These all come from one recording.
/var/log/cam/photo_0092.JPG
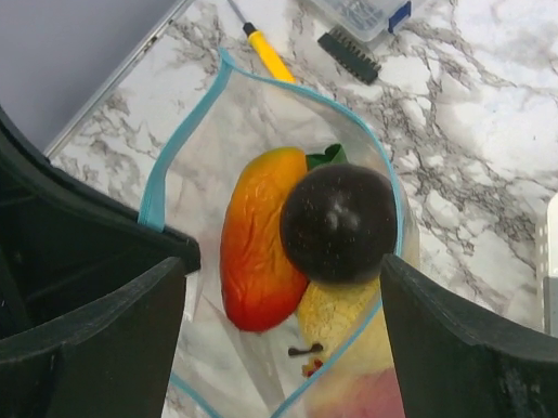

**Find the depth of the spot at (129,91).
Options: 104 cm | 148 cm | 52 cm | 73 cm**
52 cm

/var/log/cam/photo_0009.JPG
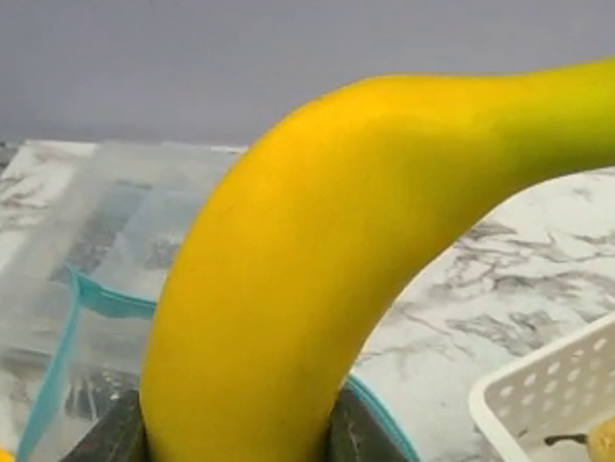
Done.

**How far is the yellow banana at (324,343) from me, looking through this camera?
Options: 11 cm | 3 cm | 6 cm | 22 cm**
11 cm

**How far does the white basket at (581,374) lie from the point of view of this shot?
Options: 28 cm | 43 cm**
43 cm

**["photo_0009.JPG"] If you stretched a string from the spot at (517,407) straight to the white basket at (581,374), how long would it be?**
4 cm

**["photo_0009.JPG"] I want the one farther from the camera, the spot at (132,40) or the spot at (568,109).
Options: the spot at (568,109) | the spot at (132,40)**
the spot at (132,40)

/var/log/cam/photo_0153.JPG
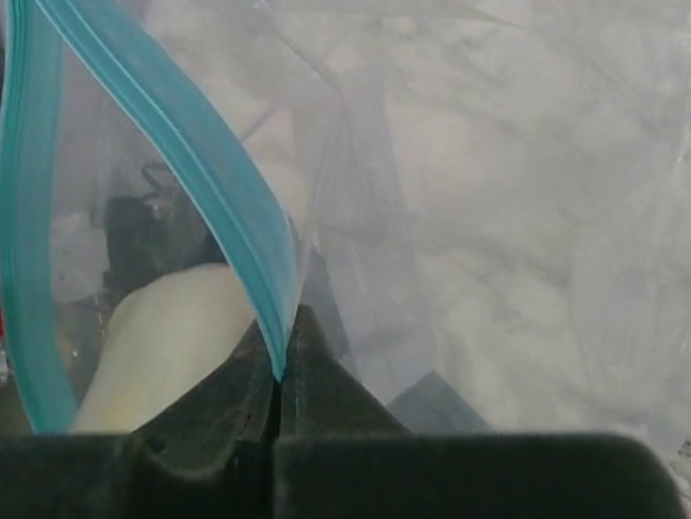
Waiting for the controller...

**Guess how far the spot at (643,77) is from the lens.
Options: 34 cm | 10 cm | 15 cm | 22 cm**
34 cm

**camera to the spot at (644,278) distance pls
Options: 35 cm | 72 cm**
35 cm

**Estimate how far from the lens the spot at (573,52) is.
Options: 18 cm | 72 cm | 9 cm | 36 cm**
36 cm

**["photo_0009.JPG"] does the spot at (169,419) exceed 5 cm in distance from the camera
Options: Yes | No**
Yes

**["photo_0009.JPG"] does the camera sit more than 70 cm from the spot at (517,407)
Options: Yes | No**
No

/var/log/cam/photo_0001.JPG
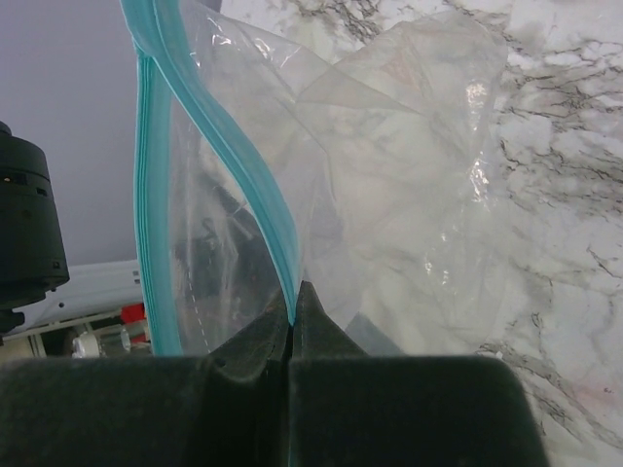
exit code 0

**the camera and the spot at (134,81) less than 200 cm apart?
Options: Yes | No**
Yes

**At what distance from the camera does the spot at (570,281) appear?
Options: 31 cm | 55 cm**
31 cm

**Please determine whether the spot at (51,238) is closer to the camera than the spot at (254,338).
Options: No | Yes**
No

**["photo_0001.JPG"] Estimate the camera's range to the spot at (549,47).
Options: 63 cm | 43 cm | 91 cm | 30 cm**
30 cm

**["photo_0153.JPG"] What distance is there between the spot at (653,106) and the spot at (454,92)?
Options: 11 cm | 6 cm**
11 cm

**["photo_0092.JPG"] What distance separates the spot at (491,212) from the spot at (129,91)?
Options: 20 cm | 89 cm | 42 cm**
42 cm

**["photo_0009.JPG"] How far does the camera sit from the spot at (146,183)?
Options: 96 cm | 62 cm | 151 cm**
62 cm

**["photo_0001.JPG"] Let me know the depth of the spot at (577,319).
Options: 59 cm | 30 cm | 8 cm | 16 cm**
30 cm

